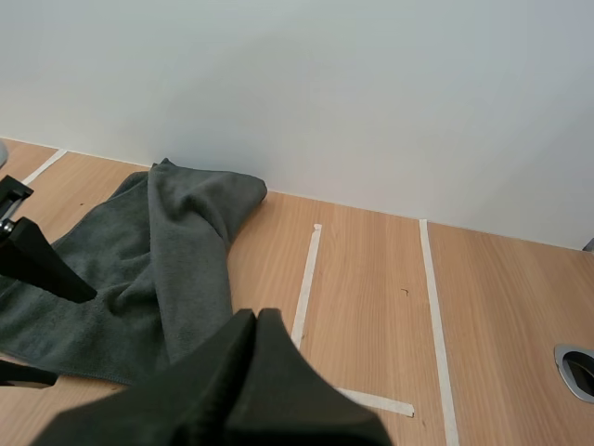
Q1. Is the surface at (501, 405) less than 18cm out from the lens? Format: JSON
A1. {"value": false}

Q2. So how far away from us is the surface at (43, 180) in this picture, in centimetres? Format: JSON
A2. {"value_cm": 54.3}

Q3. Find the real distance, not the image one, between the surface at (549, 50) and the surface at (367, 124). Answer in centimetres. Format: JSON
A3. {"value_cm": 21.4}

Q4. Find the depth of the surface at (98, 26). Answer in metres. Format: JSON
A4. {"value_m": 0.449}

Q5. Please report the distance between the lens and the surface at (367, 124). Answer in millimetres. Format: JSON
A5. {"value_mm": 484}

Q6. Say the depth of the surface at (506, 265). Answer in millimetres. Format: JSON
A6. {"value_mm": 523}

